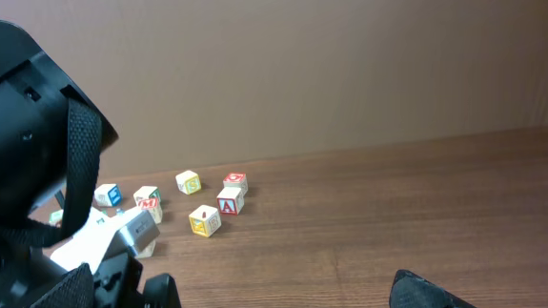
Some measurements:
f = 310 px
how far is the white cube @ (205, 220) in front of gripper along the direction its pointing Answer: 0.276 meters
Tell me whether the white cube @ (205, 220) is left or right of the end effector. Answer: left
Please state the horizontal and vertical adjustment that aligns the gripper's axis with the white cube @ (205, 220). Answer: left: 0.051 meters, then down: 0.161 meters
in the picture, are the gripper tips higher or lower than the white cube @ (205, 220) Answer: lower
